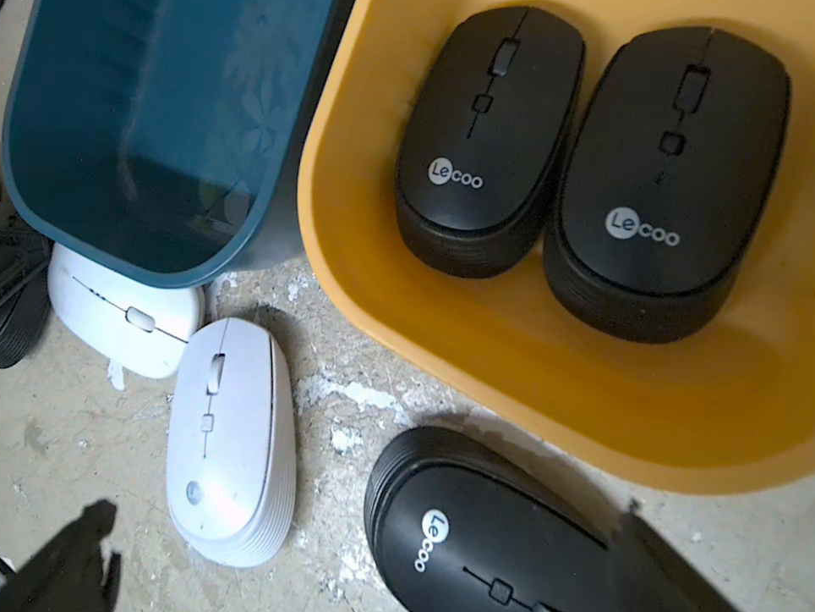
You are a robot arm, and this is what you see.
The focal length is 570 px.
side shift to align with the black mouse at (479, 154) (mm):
45 to the right
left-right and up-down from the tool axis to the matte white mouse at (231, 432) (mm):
51 to the left and 93 down
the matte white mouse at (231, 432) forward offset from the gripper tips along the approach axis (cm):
11.6
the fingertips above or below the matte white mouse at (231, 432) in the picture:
below
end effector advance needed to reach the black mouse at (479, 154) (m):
0.129
